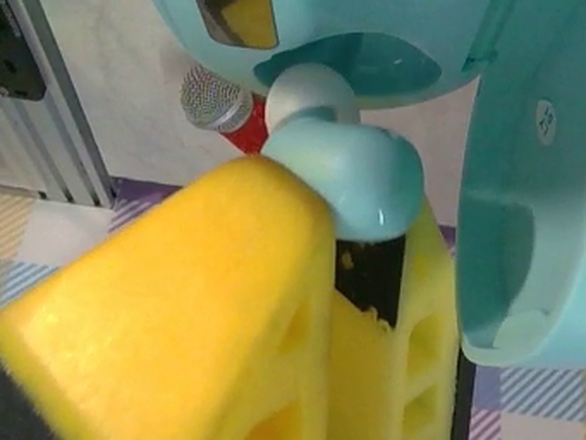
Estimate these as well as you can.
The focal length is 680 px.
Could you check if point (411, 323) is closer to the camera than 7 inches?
yes
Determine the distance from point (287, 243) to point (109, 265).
0.8 inches
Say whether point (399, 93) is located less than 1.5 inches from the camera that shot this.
no
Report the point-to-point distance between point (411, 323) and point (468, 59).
1.4 inches
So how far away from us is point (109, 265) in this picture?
2.9 inches
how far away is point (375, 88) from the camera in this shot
3.5 inches
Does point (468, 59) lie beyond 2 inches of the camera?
yes
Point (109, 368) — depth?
2.7 inches
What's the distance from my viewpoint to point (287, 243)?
2.8 inches
